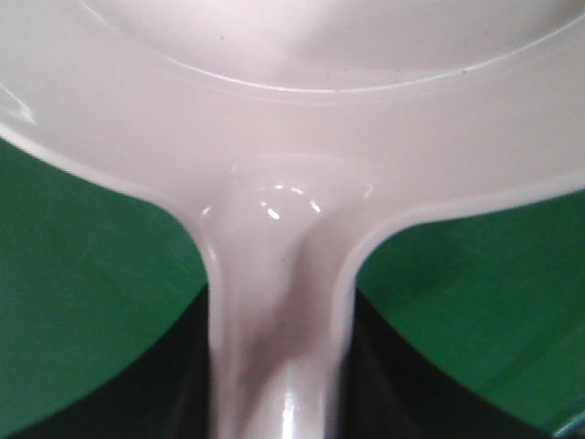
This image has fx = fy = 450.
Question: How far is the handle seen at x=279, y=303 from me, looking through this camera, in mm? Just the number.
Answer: 101

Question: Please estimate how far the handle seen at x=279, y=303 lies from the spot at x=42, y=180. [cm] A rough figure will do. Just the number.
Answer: 15

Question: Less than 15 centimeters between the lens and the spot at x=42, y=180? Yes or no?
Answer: No

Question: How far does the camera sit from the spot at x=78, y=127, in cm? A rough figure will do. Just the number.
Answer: 12

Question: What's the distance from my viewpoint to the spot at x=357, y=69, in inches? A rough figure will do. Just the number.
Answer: 5

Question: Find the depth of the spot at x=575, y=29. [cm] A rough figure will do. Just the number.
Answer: 11

